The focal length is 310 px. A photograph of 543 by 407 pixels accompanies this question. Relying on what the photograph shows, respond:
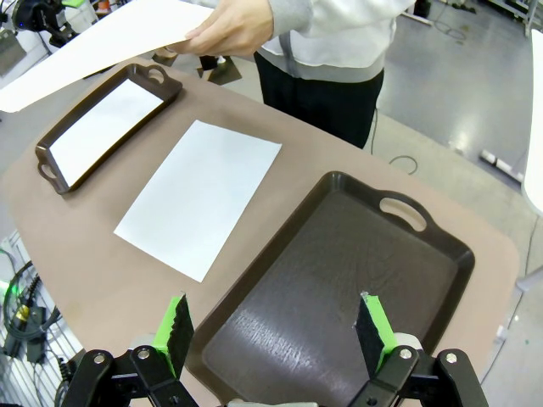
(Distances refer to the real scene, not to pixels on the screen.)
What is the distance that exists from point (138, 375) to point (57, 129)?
786 mm

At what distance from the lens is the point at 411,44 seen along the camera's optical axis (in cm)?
198.5

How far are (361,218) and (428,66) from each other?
200.1 cm

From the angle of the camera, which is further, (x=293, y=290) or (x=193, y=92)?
(x=193, y=92)

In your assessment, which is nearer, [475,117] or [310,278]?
[310,278]

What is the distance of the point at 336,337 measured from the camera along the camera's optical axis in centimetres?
39.2

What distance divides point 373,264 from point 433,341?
14.3cm

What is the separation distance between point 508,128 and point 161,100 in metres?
1.971

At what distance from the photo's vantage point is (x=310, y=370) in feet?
1.245

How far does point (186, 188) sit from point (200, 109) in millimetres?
196

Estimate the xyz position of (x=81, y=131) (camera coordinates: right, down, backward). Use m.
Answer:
(-0.450, -0.200, -0.645)

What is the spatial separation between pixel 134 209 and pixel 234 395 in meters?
0.355

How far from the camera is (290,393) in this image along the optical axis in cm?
36.9

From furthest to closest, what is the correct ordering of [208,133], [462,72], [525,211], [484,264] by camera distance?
[462,72] → [525,211] → [208,133] → [484,264]

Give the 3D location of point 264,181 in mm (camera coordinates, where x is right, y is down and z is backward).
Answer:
(-4, -52, -518)

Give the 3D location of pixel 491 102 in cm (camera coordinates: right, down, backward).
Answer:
(150.0, -73.8, -157.7)

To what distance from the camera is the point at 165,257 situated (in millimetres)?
467

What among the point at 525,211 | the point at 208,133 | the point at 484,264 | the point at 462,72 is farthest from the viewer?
the point at 462,72

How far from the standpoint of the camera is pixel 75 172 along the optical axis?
58.6 centimetres

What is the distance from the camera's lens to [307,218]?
1.578ft

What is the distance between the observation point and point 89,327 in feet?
1.409

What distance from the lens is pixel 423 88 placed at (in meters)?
1.744

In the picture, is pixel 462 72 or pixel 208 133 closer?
pixel 208 133
